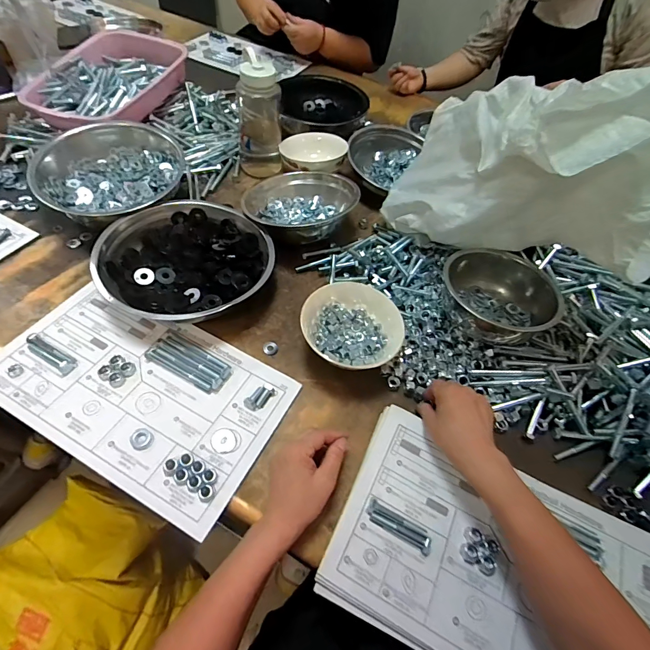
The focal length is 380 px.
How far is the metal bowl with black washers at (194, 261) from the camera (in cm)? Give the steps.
Endpoints: (90, 261), (275, 261)
Real size ≈ 29.8 cm
Apparent size = 275 − 90 = 185 px
Distance = focal length × real size / apparent size = 380 × 29.8 / 185 = 61.2 cm
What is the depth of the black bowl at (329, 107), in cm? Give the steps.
Endpoints: (280, 105), (369, 105)
Real size ≈ 22.4 cm
Apparent size = 369 − 280 = 89 px
Distance = focal length × real size / apparent size = 380 × 22.4 / 89 = 95.6 cm
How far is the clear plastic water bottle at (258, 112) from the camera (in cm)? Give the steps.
Endpoints: (253, 48), (255, 178)
Real size ≈ 26.5 cm
Apparent size = √((255 − 253)² + (178 − 48)²) = 130 px
Distance = focal length × real size / apparent size = 380 × 26.5 / 130 = 77.5 cm
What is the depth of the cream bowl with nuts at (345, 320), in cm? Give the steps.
Endpoints: (300, 325), (404, 325)
Real size ≈ 15.6 cm
Apparent size = 404 − 300 = 104 px
Distance = focal length × real size / apparent size = 380 × 15.6 / 104 = 57.0 cm
